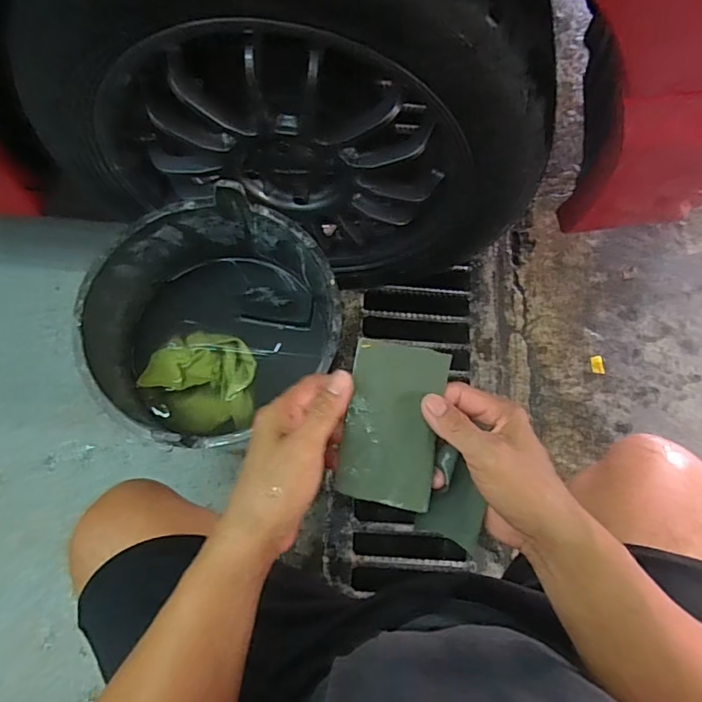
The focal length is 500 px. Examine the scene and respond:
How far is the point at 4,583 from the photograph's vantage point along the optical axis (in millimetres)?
752

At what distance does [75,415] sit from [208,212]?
1.414ft

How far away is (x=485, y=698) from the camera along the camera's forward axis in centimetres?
30.3

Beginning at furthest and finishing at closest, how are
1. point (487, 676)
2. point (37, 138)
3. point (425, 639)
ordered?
point (37, 138) > point (425, 639) > point (487, 676)

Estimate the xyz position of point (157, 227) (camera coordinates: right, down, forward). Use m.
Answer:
(-0.242, -0.155, 0.628)

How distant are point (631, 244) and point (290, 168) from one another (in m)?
0.667

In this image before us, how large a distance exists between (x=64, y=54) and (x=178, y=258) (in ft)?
0.884

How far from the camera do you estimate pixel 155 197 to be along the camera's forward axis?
0.690m

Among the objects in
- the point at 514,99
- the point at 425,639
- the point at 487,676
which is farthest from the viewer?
the point at 514,99

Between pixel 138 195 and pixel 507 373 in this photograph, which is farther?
pixel 507 373

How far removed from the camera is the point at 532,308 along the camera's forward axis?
0.909 m

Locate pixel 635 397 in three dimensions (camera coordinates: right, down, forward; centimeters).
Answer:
(48.3, 7.8, 85.1)

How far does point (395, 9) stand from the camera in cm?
40.5

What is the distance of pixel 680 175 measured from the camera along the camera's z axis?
0.845 meters

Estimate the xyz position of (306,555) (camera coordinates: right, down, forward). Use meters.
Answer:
(-0.068, 0.313, 0.768)

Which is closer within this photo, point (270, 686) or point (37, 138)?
point (270, 686)

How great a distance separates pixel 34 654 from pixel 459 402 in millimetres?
762

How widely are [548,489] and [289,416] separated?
18.6cm

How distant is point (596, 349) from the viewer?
877mm

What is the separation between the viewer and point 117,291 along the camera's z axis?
0.619 m

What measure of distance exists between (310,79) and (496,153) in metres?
0.205

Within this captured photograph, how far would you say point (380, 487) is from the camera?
373mm

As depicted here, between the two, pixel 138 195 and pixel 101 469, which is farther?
pixel 101 469
